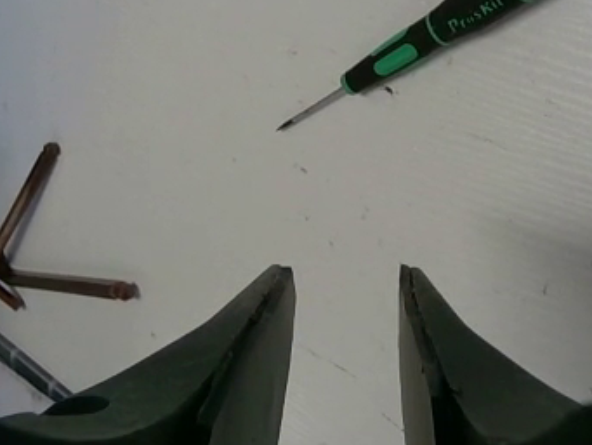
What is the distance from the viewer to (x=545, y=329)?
0.821ft

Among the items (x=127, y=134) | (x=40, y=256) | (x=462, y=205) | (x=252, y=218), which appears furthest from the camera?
(x=40, y=256)

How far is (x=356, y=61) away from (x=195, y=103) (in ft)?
0.343

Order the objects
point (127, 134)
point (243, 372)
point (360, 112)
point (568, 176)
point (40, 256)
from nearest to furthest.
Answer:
point (243, 372) < point (568, 176) < point (360, 112) < point (127, 134) < point (40, 256)

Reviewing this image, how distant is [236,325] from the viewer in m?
0.108

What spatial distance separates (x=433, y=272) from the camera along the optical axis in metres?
0.278

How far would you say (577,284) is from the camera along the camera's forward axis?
0.237 meters

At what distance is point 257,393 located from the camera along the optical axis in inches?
4.34

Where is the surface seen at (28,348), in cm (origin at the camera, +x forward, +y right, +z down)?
(56.0, -20.8, 9.8)

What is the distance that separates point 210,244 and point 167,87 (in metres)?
0.085

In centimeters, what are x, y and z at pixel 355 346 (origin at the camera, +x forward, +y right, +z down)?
(32.0, 2.8, 5.8)

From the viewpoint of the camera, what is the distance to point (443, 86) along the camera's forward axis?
0.824 feet

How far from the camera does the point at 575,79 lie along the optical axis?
217 millimetres

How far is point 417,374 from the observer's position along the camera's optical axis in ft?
0.339

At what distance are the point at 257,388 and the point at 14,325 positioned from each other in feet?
1.662

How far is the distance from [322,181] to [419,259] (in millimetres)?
57

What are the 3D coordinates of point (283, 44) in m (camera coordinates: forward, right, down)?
(0.298, -0.005, -0.078)

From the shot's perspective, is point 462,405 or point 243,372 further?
point 243,372

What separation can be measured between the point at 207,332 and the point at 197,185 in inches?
10.35

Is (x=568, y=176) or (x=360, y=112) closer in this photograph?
(x=568, y=176)

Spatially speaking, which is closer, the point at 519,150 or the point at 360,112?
the point at 519,150

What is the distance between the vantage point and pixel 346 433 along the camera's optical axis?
0.341 metres

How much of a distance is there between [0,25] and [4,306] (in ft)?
0.749
